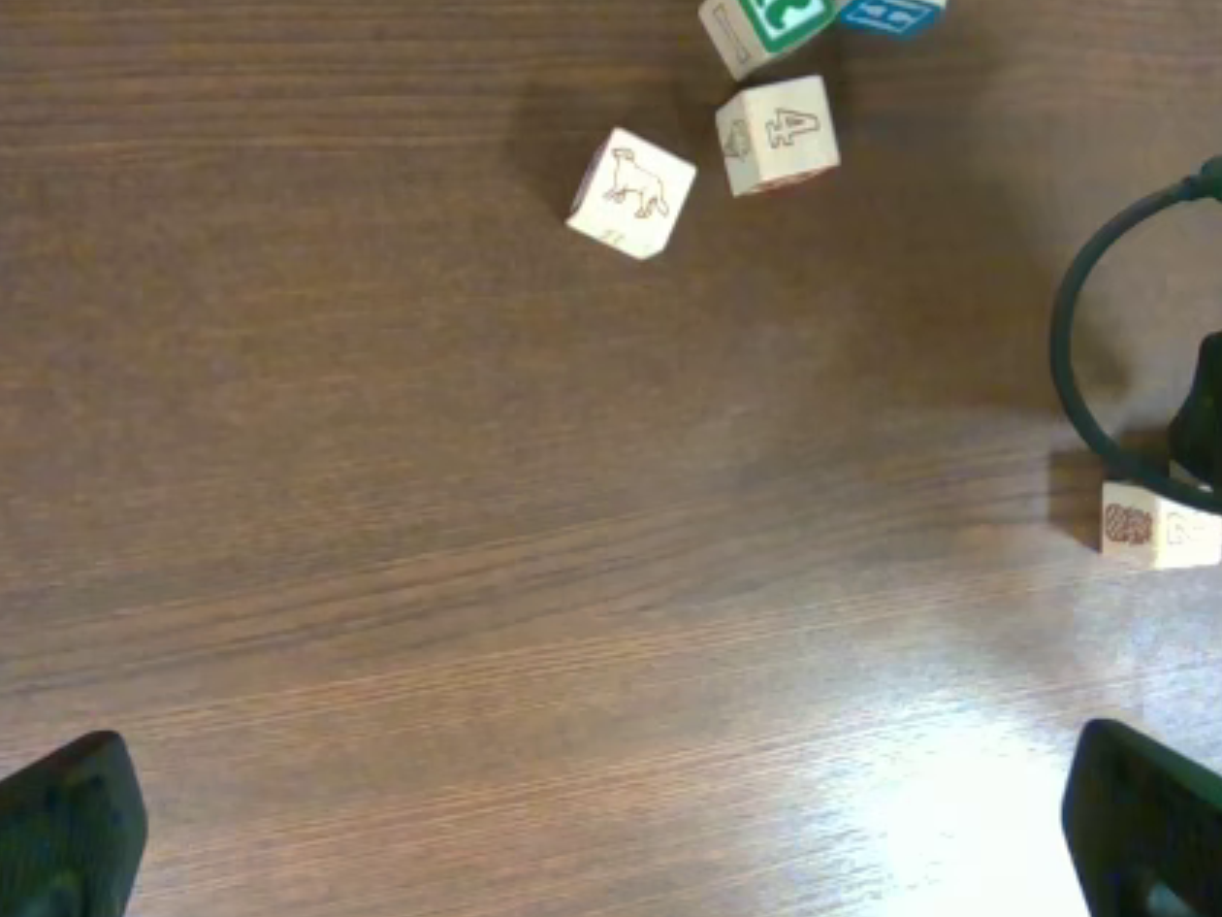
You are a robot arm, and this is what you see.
Question: Width across the block near x=638, y=181, please. (Unit: centimetres) Reply in plain English.
Answer: The block near x=638, y=181 has a width of 3.1 cm.

Question: Tell me the distance from the viewpoint to the block near x=638, y=181. (Unit: centimetres) Reply in plain English.
Answer: From the lens, the block near x=638, y=181 is about 30.3 cm away.

Question: Camera-to-plain pale cube near x=1162, y=534 range? (Unit: centimetres) Reply in plain English.
Answer: The scene depth at the plain pale cube near x=1162, y=534 is 35.4 cm.

